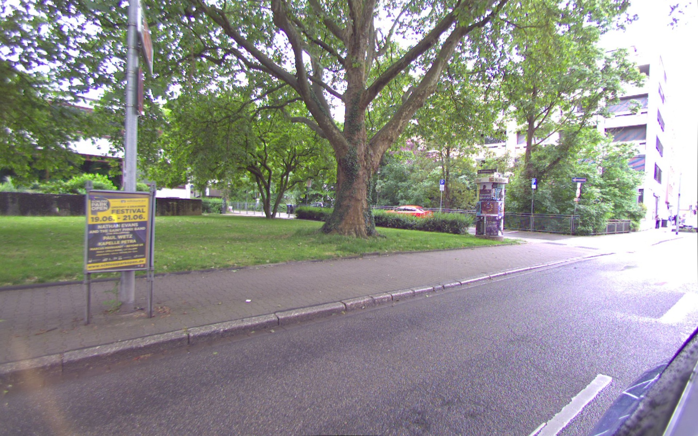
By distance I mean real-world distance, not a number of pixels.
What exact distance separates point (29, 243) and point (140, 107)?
7.48 meters

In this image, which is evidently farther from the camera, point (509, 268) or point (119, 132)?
point (119, 132)

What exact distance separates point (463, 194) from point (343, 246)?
28012mm

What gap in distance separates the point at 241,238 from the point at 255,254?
303cm

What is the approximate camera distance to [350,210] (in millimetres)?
12227

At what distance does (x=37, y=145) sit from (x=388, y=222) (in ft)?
60.0

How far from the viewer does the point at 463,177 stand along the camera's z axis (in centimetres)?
3603

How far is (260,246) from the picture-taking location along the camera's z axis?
9.81 metres

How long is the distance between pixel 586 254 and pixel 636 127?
3530cm

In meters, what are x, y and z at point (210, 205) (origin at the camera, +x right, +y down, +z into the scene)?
(-12.53, -0.78, 33.85)

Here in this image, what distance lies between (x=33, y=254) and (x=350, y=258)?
268 inches

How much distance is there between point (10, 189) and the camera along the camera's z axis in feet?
65.6

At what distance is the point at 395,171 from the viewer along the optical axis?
35180 mm

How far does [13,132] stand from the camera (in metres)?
12.8

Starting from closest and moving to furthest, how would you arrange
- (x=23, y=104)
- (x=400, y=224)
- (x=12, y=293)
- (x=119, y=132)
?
(x=12, y=293)
(x=23, y=104)
(x=119, y=132)
(x=400, y=224)

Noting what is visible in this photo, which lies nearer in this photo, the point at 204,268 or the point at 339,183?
the point at 204,268

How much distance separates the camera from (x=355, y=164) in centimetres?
1208

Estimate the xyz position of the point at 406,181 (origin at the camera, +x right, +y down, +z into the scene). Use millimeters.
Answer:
(5722, -2853, 33232)

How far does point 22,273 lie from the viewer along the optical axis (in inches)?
228

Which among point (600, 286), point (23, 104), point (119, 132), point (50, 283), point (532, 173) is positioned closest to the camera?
point (50, 283)

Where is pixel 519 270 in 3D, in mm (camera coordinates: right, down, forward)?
(4571, 1429, 9438)

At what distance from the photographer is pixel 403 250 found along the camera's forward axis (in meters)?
11.0

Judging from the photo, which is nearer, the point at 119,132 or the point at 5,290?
the point at 5,290
